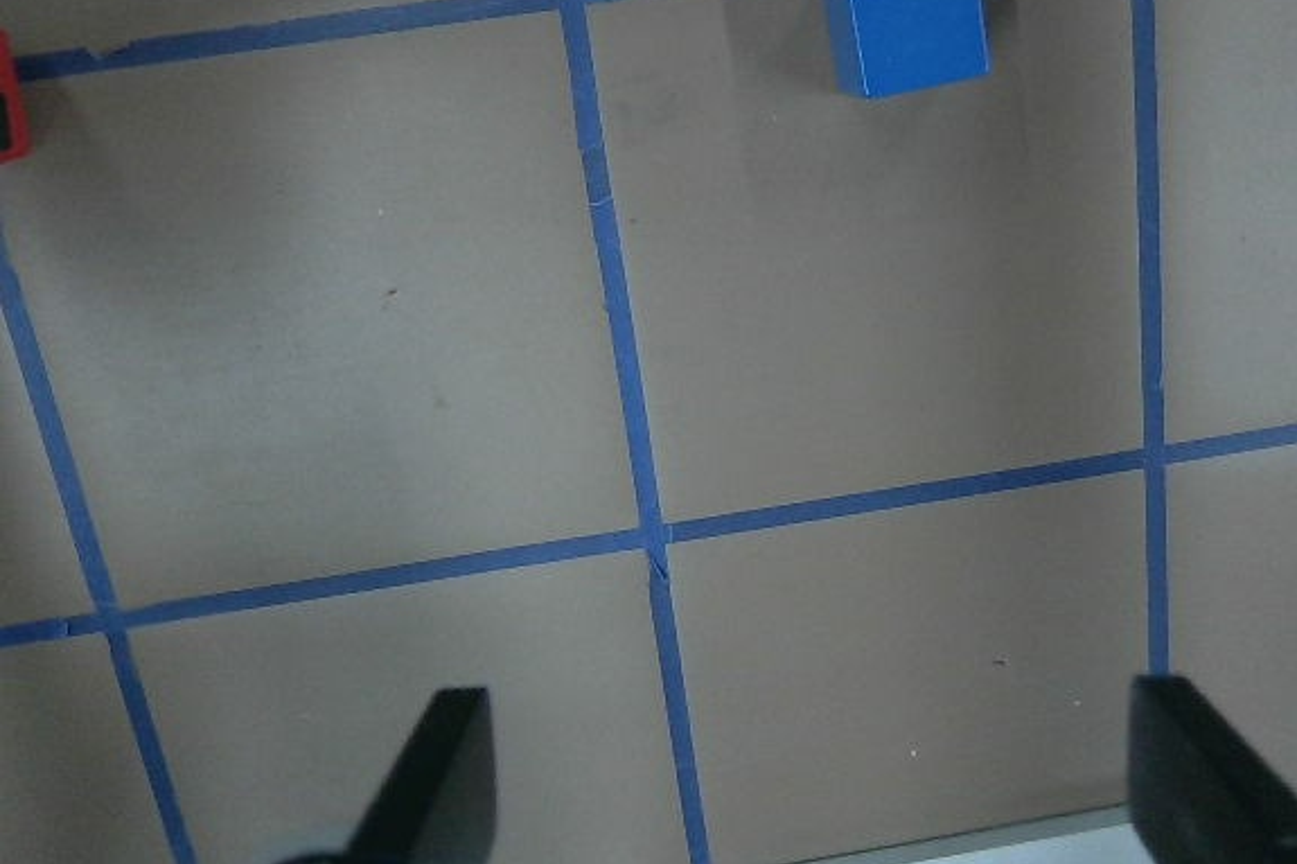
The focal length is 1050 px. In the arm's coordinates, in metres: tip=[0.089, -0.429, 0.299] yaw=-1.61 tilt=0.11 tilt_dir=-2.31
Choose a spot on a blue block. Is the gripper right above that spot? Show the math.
Blue block: pixel (905, 12)
Going straight down, the gripper lands at: (697, 339)
Offset right in the picture: about 0.079 m
Offset up in the picture: about 0.132 m
Picture right, in the arm's axes = (cos(yaw), sin(yaw)) = (cos(-1.61), sin(-1.61)) = (-0.039, -0.999)
Picture up, in the arm's axes = (-sin(yaw), cos(yaw)) = (0.999, -0.039)
Move = offset right * picture right + offset up * picture up = 0.079 * (-0.039, -0.999) + 0.132 * (0.999, -0.039) = (0.129, -0.084) m
Goal = tip + move = (0.089, -0.429) + (0.129, -0.084) = (0.218, -0.513) m
Length of the move = sqrt(0.129^2 + (-0.084)^2) = 0.154 m
Lined up (within 0.02 m)? 0.154 >= 0.02, so no
